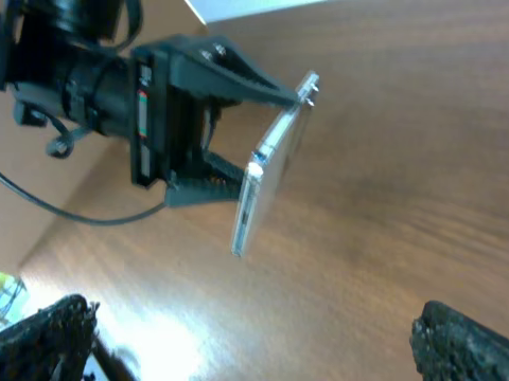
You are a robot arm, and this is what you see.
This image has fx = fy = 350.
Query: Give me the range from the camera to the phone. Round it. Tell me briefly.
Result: Looks like 18 cm.
